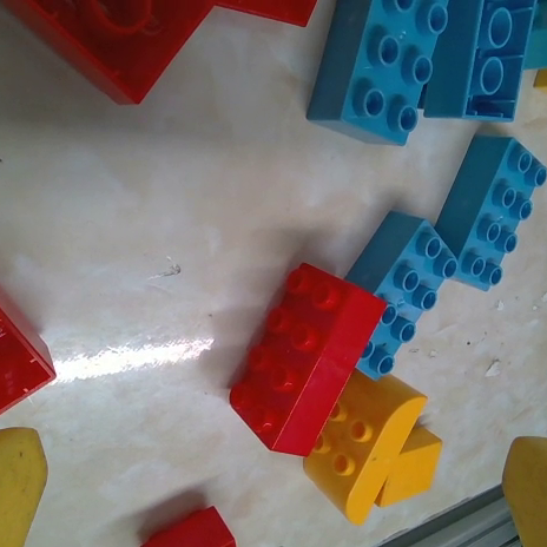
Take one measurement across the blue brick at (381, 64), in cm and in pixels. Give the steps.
Physical span ~ 3.6 cm
Edges: (325, 49), (430, 77)
Span in the image = sqrt((430 - 325)**2 + (77 - 49)**2) = 109 px
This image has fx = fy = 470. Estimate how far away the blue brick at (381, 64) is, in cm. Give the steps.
Distance from the camera = focal length * physical span / span in the image = 470 * 3.6 / 109 = 15.5 cm
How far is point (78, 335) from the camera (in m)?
0.14
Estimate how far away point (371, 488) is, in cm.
19.6
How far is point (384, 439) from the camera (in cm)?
19.0
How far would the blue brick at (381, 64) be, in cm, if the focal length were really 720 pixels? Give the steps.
Distance from the camera = focal length * physical span / span in the image = 720 * 3.6 / 109 = 23.8 cm
